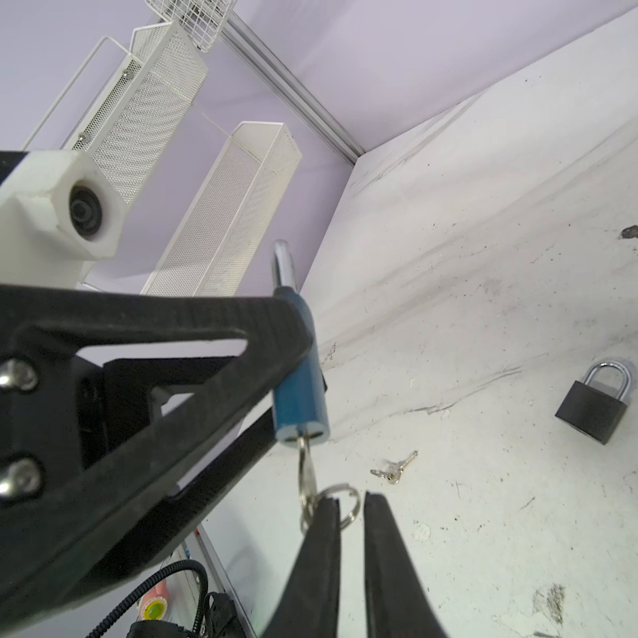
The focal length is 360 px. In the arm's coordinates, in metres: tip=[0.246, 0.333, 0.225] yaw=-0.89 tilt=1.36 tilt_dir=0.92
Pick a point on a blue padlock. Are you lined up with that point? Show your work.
Blue padlock: at (299, 380)
Spot straight below the gripper: (343, 512)
Gap right in the picture ≈ 0.010 m (measured parallel to the ground, though from here the point appears left of the landing spot)
Gap up in the picture ≈ 0.022 m
Picture right, in the arm's axes = (cos(yaw), sin(yaw)) = (cos(-0.89), sin(-0.89)) = (0.629, -0.777)
Picture up, in the arm's axes = (-sin(yaw), cos(yaw)) = (0.777, 0.629)
Move = gap right × picture right + gap up × picture up = 0.010 × (0.629, -0.777) + 0.022 × (0.777, 0.629) = (0.023, 0.006) m
Goal = tip + move = (0.246, 0.333) + (0.023, 0.006) = (0.269, 0.339) m
Distance to move = √(0.023² + 0.006²) = 0.024 m
Lined up (within 0.02 m)? 0.024 ≥ 0.02, so no
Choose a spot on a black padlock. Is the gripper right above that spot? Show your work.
Black padlock: at (592, 408)
Spot straight below the gripper: (343, 512)
Gap right in the picture ≈ 0.032 m
Gap up in the picture ≈ 0.091 m
Picture right, in the arm's axes = (cos(yaw), sin(yaw)) = (cos(-0.89), sin(-0.89)) = (0.629, -0.777)
Picture up, in the arm's axes = (-sin(yaw), cos(yaw)) = (0.777, 0.629)
Move = gap right × picture right + gap up × picture up = 0.032 × (0.629, -0.777) + 0.091 × (0.777, 0.629) = (0.091, 0.032) m
Goal = tip + move = (0.246, 0.333) + (0.091, 0.032) = (0.337, 0.365) m
Distance to move = √(0.091² + 0.032²) = 0.096 m
Lined up (within 0.02 m)? 0.096 ≥ 0.02, so no
